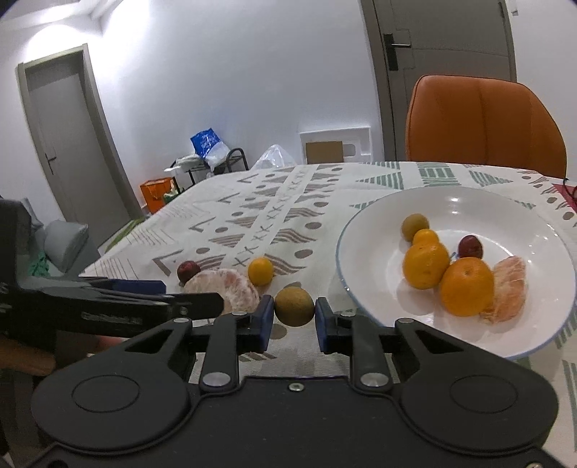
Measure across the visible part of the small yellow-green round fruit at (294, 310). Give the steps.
Physical span ≈ 2.0 cm
Edge pixels: (294, 286), (294, 327)
Span in pixels = 327 − 286 = 41 px
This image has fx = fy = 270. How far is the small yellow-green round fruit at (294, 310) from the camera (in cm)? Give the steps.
Distance from the camera = focal length × physical span / span in pixels = 270 × 2.0 / 41 = 13.2 cm
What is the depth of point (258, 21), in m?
1.30
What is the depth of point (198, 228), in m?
0.37
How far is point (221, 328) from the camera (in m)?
0.08
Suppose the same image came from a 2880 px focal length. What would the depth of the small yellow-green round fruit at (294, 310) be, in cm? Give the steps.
Distance from the camera = focal length × physical span / span in pixels = 2880 × 2.0 / 41 = 140.5 cm
